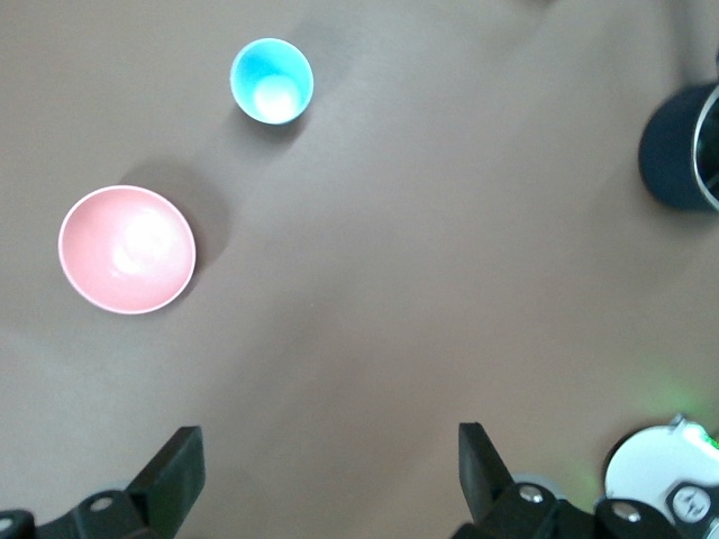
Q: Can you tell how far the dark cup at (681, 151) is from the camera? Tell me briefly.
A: It's 19.2 in away.
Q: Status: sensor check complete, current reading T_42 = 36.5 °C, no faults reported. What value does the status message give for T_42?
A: 36.5 °C
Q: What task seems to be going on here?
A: A gripper seems to be positioned to handle the tableware, though it isn't holding anything yet.
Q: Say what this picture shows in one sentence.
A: It shows a top-down view of a few colourful round containers on a plain surface, with black gripper parts along the bottom edge.
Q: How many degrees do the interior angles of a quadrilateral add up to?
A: The interior angles of a quadrilateral add up to 360 degrees.
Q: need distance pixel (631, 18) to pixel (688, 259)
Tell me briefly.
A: About 12.7 in.
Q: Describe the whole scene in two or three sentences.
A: A plain greyish surface is seen from above, with a pink bowl and a light blue cup on the left and a dark navy container with a pale rim at the right edge. Two black gripper fingers reach in from the bottom. A white rounded device with a green glow sits in the lower right corner.
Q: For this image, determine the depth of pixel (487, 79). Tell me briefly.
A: 20.2 in, roughly.
